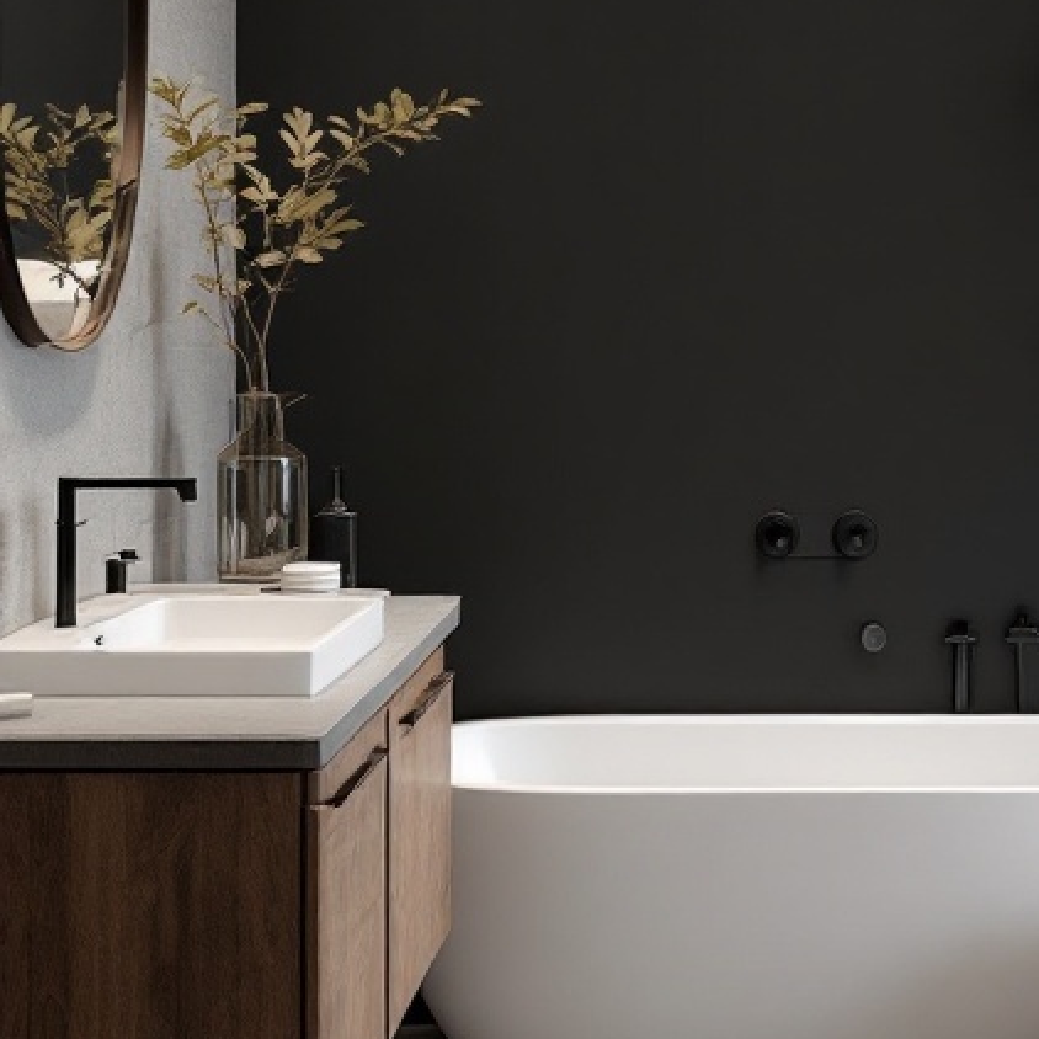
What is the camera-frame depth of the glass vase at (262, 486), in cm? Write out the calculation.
Opposite edges: (262, 391), (262, 582)
Real size across the view ~ 30.1 cm
Size in pixels = 582 - 391 = 191 px
Focal length ~ 2480 px
Depth = focal length * real size / size in pixels = 2480 * 30.1 / 191 = 390.8 cm
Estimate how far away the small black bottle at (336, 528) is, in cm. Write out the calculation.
Opposite edges: (340, 470), (340, 585)
Real size across the view ~ 20.0 cm
Size in pixels = 585 - 470 = 115 px
Depth = focal length * real size / size in pixels = 2480 * 20.0 / 115 = 431.3 cm
